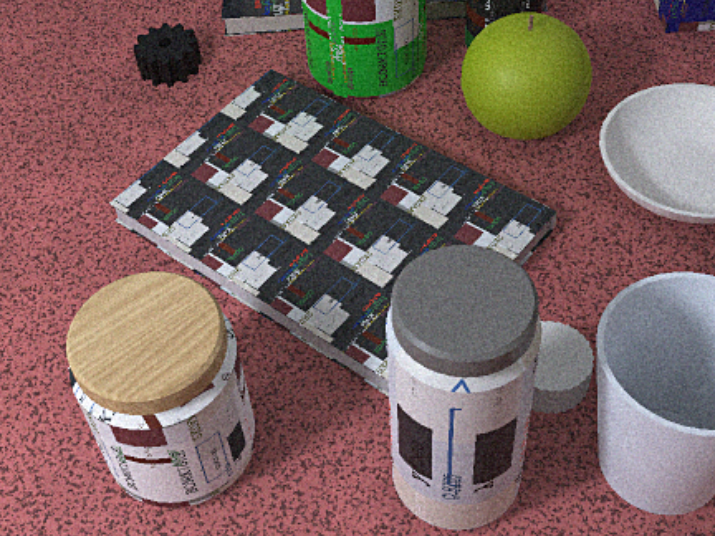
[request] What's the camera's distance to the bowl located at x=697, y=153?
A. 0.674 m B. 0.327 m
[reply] A
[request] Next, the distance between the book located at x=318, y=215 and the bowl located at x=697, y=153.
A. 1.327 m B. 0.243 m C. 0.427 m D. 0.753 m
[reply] B
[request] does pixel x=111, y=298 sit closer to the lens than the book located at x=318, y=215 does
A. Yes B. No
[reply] A
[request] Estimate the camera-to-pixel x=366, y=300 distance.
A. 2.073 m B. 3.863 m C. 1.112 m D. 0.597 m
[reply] D
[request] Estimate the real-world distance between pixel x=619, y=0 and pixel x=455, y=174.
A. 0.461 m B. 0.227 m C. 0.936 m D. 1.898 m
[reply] B
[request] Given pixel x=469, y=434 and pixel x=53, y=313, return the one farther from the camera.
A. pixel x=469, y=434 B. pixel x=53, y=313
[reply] B
